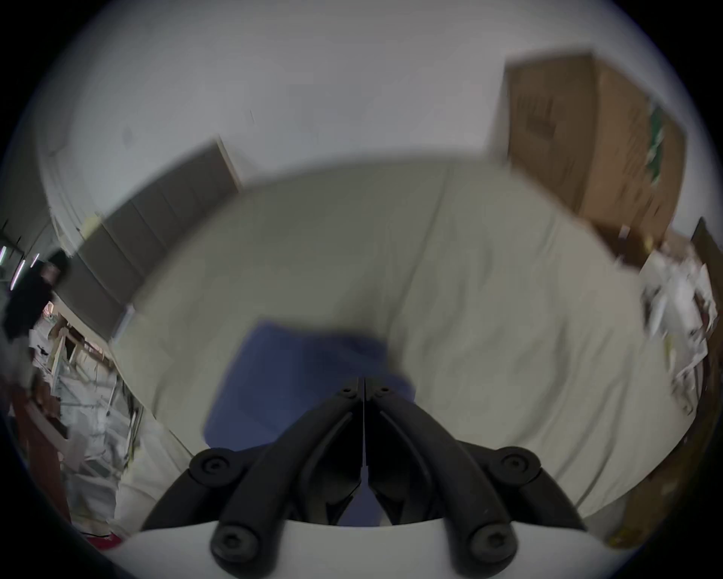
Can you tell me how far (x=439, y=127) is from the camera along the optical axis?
2.388ft

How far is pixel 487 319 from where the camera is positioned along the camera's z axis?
22.4cm

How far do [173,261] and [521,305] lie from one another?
966mm

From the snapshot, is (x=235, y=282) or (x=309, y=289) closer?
(x=309, y=289)

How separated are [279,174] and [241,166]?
51.9 centimetres

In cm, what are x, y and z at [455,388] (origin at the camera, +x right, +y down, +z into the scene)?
(9.4, 9.9, 18.7)

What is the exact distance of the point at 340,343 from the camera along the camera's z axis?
0.245 meters

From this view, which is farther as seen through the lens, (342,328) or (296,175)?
(296,175)

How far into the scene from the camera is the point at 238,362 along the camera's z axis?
259 mm

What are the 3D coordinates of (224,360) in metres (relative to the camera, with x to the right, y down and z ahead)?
(-0.204, 0.106, 0.267)

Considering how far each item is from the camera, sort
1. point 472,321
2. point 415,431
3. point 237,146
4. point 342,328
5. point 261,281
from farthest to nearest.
point 237,146 > point 261,281 > point 342,328 > point 472,321 > point 415,431

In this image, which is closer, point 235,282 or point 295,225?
point 235,282

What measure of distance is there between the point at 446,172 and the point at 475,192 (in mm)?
130

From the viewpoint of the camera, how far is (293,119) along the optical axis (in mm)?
802

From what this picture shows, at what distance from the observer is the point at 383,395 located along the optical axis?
0.281 ft

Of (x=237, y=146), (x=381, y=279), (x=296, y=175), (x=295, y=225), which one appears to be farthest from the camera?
(x=237, y=146)

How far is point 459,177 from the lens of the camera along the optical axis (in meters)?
0.456

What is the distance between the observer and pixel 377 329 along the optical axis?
0.249 meters

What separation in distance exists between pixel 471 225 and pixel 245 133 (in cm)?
125.2

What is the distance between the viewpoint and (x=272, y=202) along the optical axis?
1.929 ft

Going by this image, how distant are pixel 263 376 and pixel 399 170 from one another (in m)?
0.582

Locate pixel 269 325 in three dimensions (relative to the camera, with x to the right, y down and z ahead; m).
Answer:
(-0.132, 0.051, 0.287)

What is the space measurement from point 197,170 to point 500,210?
1.274 meters
